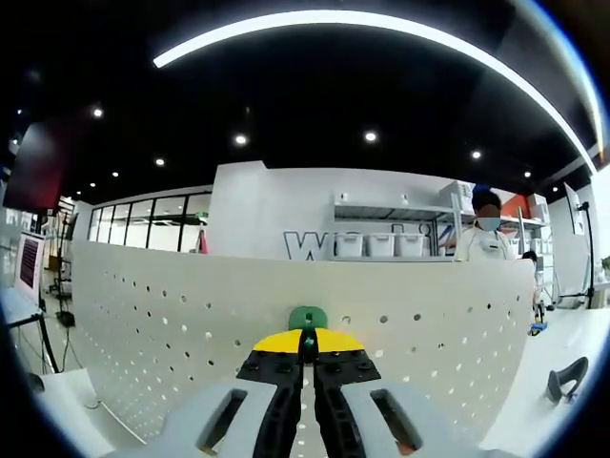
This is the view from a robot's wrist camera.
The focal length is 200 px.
Along the camera's viewing axis, the surface at <466, 179> is 8.8 feet out.
The surface at <430, 215> sits 7.3 feet from the camera.
Of the surface at <392, 232> and the surface at <443, 273>, the shallower in depth is the surface at <443, 273>.
In camera coordinates, the surface at <233, 219> has a depth of 8.3 feet.
Seen from the camera, of the surface at <188, 317> and the surface at <380, 192> the further one is the surface at <380, 192>.
A straight line from the surface at <233, 219> to the surface at <380, 192> would be 6.7 feet long.
